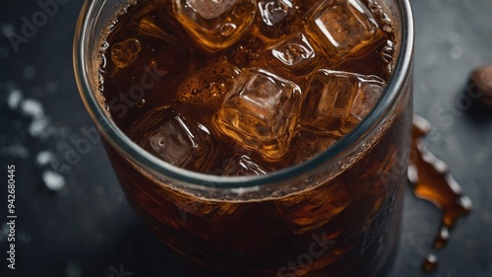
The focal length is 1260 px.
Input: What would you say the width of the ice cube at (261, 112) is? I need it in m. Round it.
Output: 0.02
